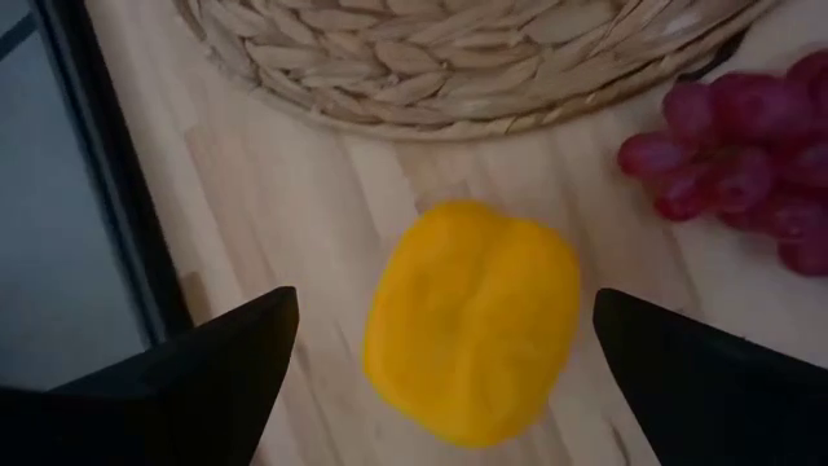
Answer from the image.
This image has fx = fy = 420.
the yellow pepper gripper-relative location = 0.006 metres right / 0.009 metres down / 0.011 metres forward
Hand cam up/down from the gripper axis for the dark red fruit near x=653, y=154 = up
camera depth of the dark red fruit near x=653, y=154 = 0.138 metres
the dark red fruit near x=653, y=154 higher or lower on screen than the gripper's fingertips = higher
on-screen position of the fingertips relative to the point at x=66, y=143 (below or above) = below
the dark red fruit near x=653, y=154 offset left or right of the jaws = 0.068 metres right
